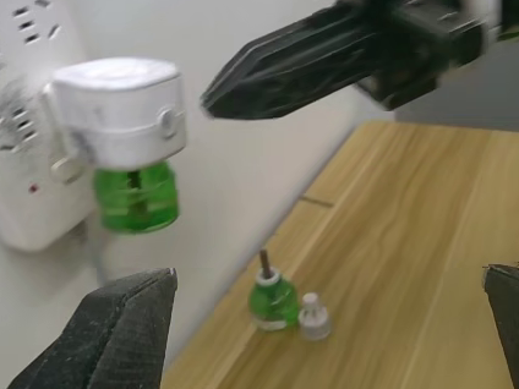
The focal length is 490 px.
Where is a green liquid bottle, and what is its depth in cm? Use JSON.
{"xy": [138, 200], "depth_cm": 25.3}
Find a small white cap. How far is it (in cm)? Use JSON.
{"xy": [312, 318], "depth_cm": 41.7}
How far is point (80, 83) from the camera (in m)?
0.218
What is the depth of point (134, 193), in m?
0.250
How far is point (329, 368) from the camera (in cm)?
39.2
